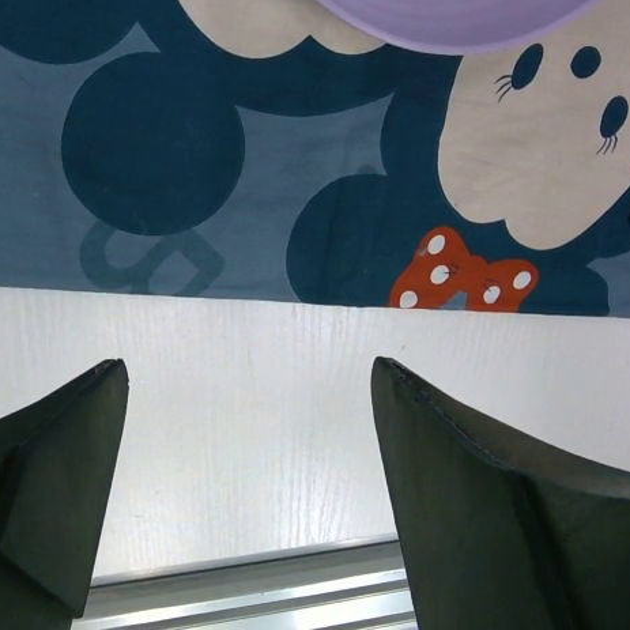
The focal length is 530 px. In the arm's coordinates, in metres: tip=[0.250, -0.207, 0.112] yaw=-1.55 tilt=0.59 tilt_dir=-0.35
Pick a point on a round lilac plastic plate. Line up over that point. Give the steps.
Round lilac plastic plate: at (422, 14)
Spot straight below the gripper: (199, 281)
Gap right in the picture ≈ 0.091 m
Gap up in the picture ≈ 0.107 m
Picture right, in the arm's axes = (cos(yaw), sin(yaw)) = (cos(-1.55), sin(-1.55)) = (0.021, -1.000)
Picture up, in the arm's axes = (-sin(yaw), cos(yaw)) = (1.000, 0.021)
Move = gap right * picture right + gap up * picture up = 0.091 * (0.021, -1.000) + 0.107 * (1.000, 0.021) = (0.109, -0.089) m
Goal = tip + move = (0.250, -0.207) + (0.109, -0.089) = (0.359, -0.296) m
Distance to move = sqrt(0.109^2 + (-0.089)^2) = 0.141 m
Lined up to begin with (within 0.02 m)? 0.141 >= 0.02, so no
